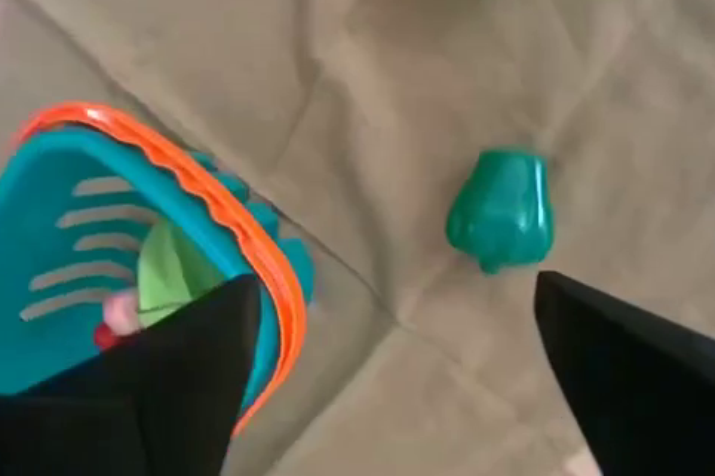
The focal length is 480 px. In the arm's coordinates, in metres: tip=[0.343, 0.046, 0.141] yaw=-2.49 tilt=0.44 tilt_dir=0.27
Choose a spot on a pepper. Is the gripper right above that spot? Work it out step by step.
Pepper: at (500, 209)
Where the gripper would land: (482, 206)
Error right in the image ≈ 0.008 m
Error up in the image ≈ -0.001 m
Image right, in the arm's axes = (cos(yaw), sin(yaw)) = (cos(-2.49), sin(-2.49)) = (-0.795, -0.606)
Image up, in the arm's axes = (-sin(yaw), cos(yaw)) = (0.606, -0.795)
Move = error right * image right + error up * image up = 0.008 * (-0.795, -0.606) + (-0.001) * (0.606, -0.795) = (-0.007, -0.004) m
Target = tip + move = (0.343, 0.046) + (-0.007, -0.004) = (0.336, 0.042) m
Length of the move = sqrt((-0.007)^2 + (-0.004)^2) = 0.008 m
Lined up (within 0.02 m)? 0.008 < 0.02, so yes
